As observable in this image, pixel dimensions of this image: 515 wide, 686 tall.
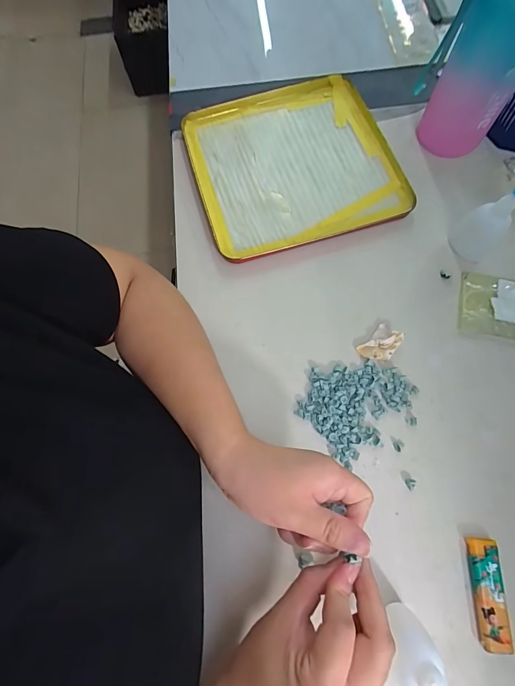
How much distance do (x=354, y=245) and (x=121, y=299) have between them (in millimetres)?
265

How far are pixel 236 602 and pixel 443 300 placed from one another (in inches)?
14.00

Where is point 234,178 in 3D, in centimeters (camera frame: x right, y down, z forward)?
(-3.0, -21.1, 44.0)

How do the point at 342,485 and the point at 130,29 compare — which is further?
the point at 130,29

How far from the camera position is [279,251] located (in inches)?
15.65

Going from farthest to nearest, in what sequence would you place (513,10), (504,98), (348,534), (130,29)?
1. (130,29)
2. (504,98)
3. (513,10)
4. (348,534)

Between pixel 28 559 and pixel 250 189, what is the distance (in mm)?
410

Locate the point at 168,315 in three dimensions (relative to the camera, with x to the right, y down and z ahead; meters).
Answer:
(-0.081, -0.026, 0.314)

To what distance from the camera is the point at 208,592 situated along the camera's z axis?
0.930 feet

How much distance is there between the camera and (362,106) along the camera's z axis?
47.2cm

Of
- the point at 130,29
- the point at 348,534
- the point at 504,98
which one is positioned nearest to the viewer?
the point at 348,534

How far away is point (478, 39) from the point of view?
0.340 m

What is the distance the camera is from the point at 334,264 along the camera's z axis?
39.6 centimetres

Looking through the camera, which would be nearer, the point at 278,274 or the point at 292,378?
the point at 292,378

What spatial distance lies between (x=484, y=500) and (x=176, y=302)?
337mm

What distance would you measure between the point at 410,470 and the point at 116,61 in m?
2.557

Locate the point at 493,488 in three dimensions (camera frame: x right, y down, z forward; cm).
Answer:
(21.4, 13.2, 31.2)

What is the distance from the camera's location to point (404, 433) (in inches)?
13.13

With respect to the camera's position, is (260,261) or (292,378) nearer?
(292,378)

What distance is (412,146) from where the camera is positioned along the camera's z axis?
1.533 feet

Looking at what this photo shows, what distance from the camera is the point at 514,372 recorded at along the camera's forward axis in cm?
34.8

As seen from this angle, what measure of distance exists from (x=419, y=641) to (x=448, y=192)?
0.492 meters

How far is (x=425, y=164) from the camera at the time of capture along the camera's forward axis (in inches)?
18.43
